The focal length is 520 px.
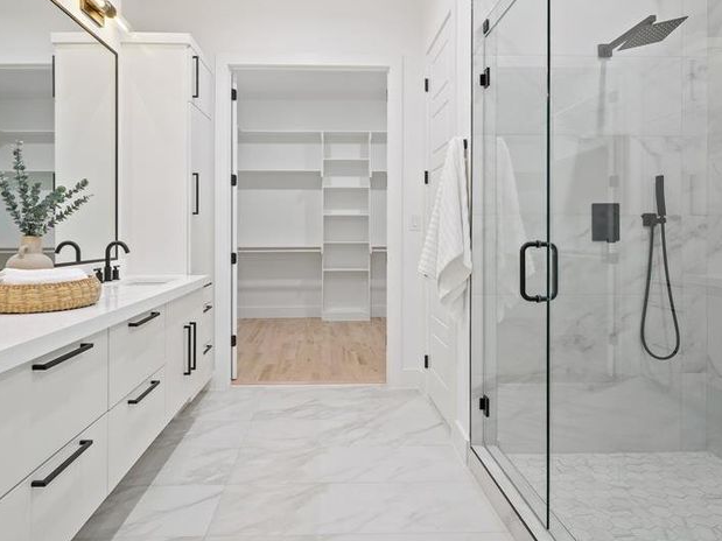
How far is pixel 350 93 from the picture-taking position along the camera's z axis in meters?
6.27

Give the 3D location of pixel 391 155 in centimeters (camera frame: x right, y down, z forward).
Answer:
(21, -81, 367)

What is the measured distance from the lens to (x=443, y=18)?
9.83 feet

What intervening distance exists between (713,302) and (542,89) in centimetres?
92

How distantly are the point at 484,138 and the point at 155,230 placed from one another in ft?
6.65

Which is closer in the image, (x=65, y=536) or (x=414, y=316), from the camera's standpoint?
(x=65, y=536)

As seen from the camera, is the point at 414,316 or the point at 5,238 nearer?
the point at 5,238

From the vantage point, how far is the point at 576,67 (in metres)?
1.62

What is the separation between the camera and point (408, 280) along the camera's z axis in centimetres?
371

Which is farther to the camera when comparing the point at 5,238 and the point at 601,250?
the point at 5,238

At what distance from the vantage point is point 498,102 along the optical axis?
7.34ft

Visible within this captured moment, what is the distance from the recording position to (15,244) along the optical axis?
6.47ft

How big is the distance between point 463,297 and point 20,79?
2.15 meters

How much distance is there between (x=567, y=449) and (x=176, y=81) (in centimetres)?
286

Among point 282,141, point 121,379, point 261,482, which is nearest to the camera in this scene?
point 121,379

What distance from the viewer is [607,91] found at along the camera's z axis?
1495 mm

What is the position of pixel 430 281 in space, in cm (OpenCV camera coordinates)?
(45, 7, 344)

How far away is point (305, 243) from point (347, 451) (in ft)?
13.8

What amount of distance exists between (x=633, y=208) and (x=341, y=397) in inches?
97.6

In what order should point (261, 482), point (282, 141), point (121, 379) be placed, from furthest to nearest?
point (282, 141)
point (261, 482)
point (121, 379)

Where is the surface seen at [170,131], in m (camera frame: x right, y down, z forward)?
(-1.17, -0.86, 3.12)

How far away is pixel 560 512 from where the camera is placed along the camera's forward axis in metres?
1.68

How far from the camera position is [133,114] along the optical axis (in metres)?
3.13
